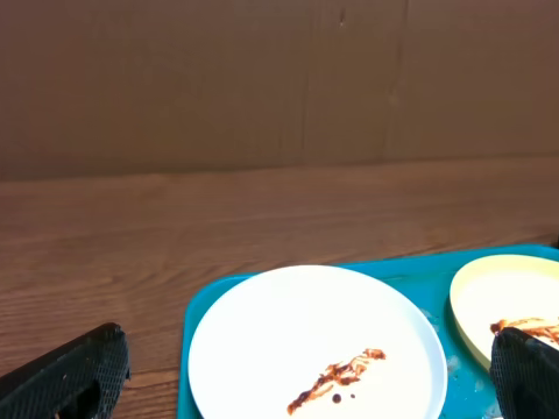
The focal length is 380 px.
<question>The point at 176,370 — depth? Roughly is fine.</question>
<answer>29 cm.</answer>
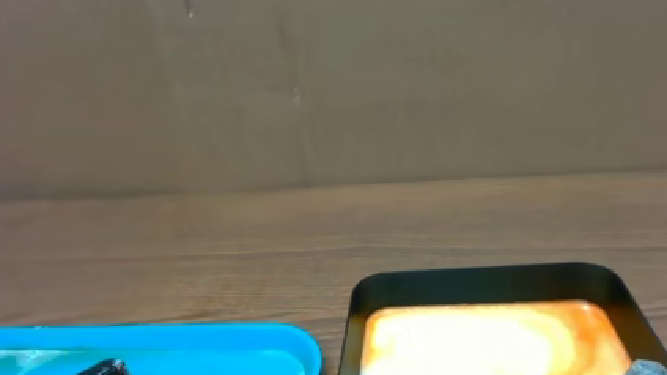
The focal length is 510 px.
<question>The point at 283,106 — depth? Roughly is fine.</question>
<answer>62 cm.</answer>
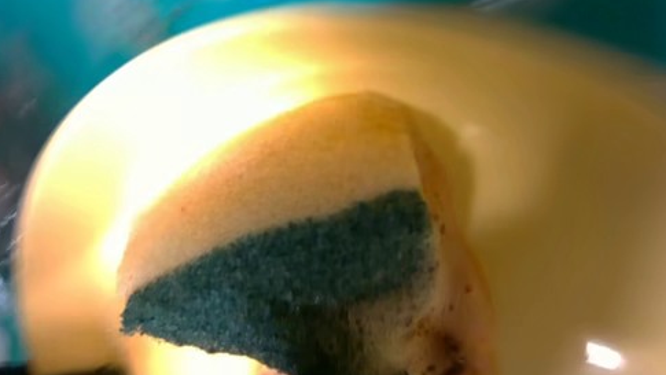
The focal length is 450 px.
<question>The point at 17,220 — depth? Roughly is fine.</question>
<answer>14 cm.</answer>
